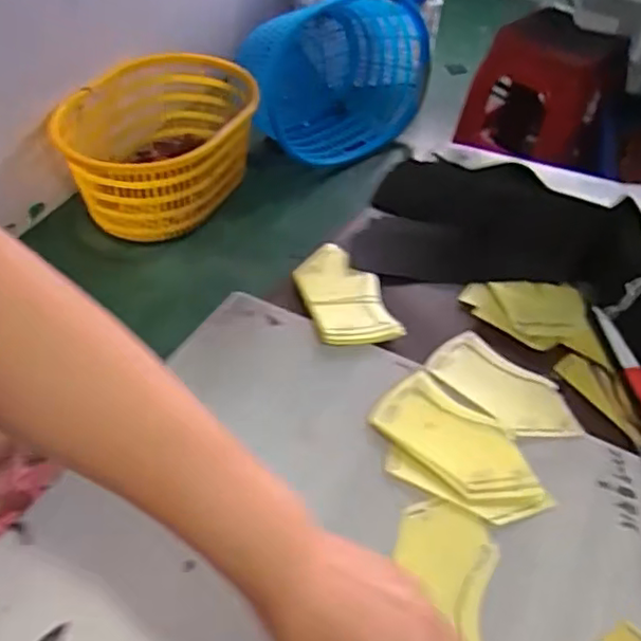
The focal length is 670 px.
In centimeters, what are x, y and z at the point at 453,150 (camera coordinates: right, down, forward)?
(17.8, -22.7, 89.8)

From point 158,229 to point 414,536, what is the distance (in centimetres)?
150.9

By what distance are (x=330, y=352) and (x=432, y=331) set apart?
4.49 inches

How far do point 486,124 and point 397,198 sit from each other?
4.824ft

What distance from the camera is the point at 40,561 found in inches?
19.20

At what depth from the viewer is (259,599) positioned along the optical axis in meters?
0.33

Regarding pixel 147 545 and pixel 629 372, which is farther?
pixel 629 372

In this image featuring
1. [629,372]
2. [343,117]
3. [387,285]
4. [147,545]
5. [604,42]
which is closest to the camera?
[147,545]

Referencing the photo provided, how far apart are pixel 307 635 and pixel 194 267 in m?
1.57

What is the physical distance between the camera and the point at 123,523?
0.51 m

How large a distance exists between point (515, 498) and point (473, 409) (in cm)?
8.9

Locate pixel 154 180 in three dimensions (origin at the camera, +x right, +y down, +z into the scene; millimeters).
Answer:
(-424, -359, 1719)

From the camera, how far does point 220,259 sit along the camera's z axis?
6.051 feet

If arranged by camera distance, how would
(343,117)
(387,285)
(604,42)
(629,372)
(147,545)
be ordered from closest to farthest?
(147,545)
(629,372)
(387,285)
(604,42)
(343,117)

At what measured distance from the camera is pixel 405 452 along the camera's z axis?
0.57 meters

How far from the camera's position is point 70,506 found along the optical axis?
0.51 meters

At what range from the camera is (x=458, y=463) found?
0.56 m

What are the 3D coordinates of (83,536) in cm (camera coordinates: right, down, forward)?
(-17.8, 16.2, 50.2)

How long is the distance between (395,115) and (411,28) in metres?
0.29

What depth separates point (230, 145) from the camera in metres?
1.82

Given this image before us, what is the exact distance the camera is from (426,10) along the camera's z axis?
7.895ft

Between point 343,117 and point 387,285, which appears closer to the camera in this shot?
point 387,285

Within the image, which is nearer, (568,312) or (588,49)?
(568,312)
